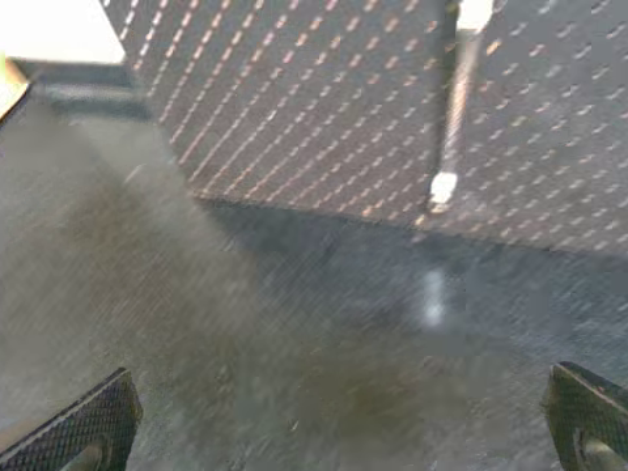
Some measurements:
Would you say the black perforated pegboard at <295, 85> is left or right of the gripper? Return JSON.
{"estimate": "left"}
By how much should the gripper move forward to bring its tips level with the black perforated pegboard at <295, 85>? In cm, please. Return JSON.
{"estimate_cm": 27.4}
